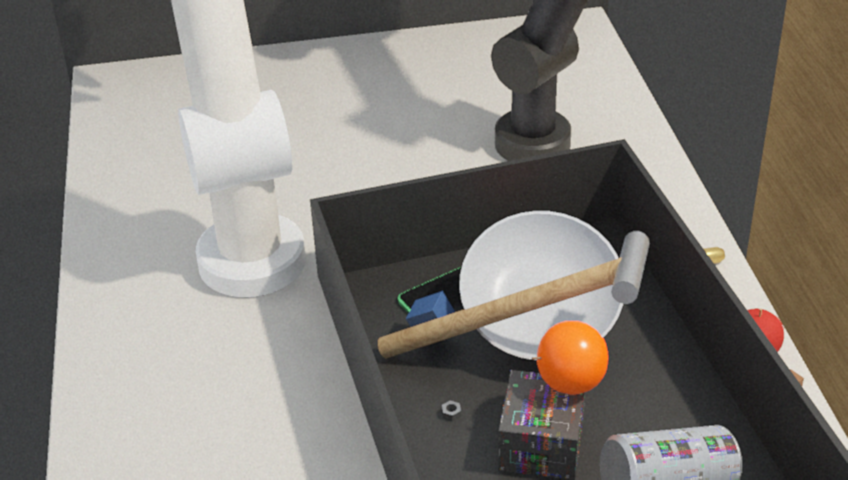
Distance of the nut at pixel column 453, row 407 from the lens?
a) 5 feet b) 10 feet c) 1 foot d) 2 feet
a)

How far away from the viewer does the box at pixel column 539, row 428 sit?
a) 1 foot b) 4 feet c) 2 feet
b)

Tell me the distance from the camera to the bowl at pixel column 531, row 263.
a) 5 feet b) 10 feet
a)

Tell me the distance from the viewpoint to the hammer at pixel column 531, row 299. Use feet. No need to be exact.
5 feet

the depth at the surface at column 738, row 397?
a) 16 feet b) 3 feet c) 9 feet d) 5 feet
d)

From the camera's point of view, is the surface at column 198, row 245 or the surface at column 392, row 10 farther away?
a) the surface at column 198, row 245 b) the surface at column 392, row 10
b)

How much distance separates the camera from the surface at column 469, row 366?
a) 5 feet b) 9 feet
a)

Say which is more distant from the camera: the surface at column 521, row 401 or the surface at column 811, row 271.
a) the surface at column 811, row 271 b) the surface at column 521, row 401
a)

